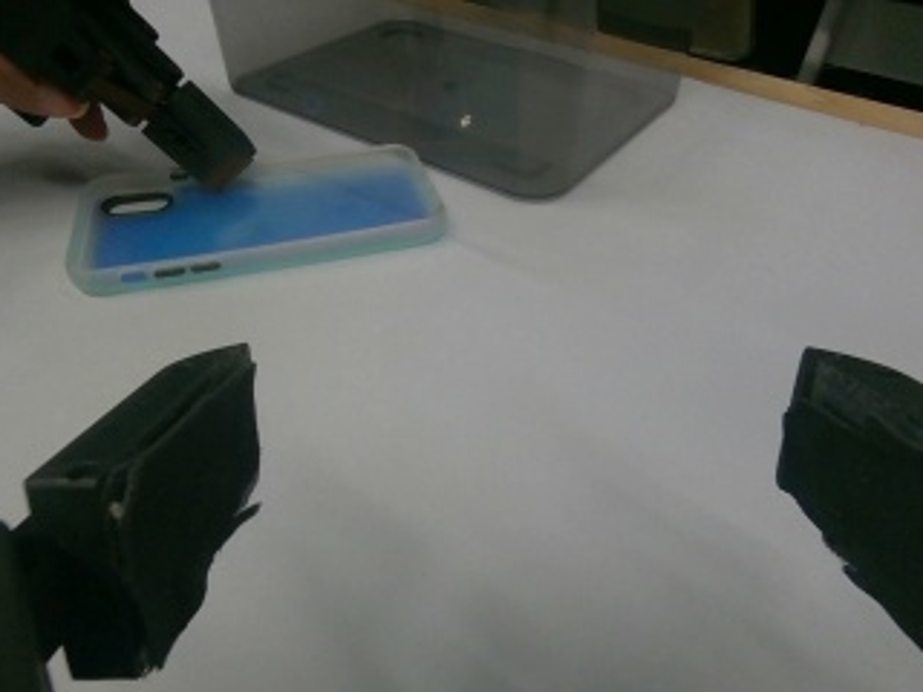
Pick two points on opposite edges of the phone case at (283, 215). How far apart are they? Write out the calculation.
Real size ≈ 15.3 cm
Opposite edges: (73, 239), (437, 198)
Size in pixels = sqrt((437 - 73)^2 + (239 - 198)^2) = 366 px
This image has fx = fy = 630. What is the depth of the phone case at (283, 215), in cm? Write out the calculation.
Distance = focal length * real size / size in pixels = 630 * 15.3 / 366 = 26.3 cm
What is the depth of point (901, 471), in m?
0.070
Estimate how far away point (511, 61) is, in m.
0.246
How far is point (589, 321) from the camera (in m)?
0.227
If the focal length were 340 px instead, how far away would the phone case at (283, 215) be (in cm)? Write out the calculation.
Distance = focal length * real size / size in pixels = 340 * 15.3 / 366 = 14.2 cm
